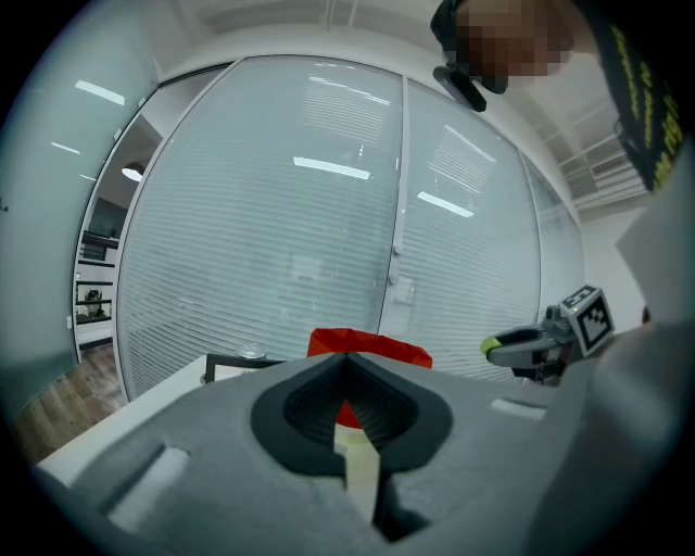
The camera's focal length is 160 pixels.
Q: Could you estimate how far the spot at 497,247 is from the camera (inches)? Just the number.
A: 24
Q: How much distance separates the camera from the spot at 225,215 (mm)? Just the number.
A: 437
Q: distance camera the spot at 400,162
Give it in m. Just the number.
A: 0.54
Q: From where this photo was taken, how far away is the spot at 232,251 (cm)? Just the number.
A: 44
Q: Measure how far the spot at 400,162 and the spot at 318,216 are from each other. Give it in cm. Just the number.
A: 39
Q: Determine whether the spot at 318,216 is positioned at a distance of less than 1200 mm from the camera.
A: yes
